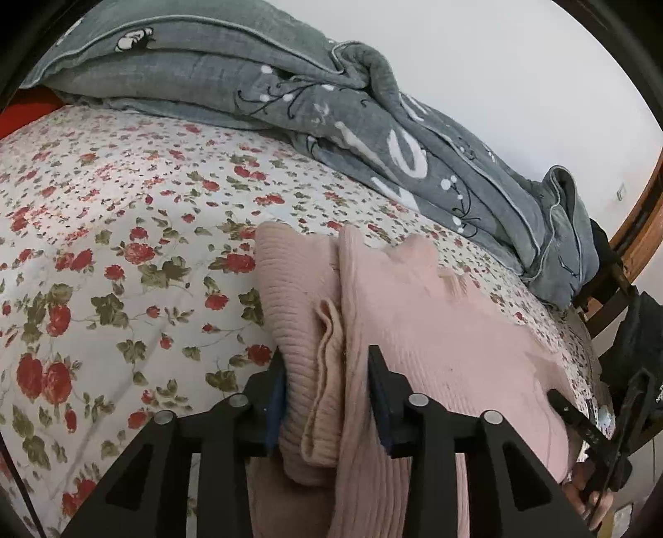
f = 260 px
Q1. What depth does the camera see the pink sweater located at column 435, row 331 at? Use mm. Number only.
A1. 193

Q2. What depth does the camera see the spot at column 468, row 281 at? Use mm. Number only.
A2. 305

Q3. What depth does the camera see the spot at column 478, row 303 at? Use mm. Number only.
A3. 277

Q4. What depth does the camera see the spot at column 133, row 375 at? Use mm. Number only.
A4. 92

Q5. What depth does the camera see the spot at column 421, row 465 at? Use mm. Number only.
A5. 50

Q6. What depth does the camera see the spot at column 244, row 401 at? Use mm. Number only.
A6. 74

